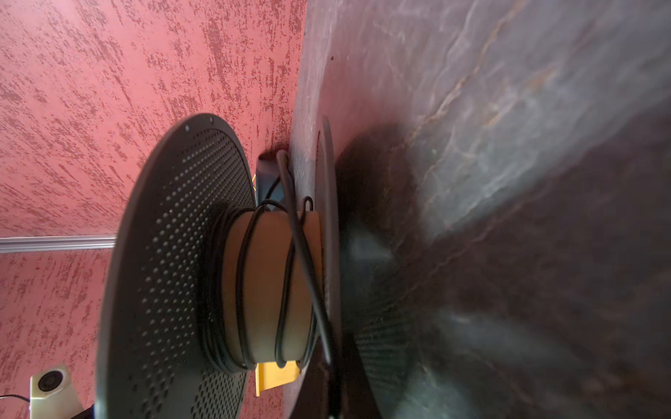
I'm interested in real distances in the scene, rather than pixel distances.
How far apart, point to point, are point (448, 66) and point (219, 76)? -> 42.8 cm
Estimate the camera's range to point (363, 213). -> 14.8 cm
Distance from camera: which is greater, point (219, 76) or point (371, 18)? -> point (219, 76)
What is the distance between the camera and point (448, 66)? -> 8.0 cm
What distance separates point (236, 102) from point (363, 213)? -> 40.6 cm
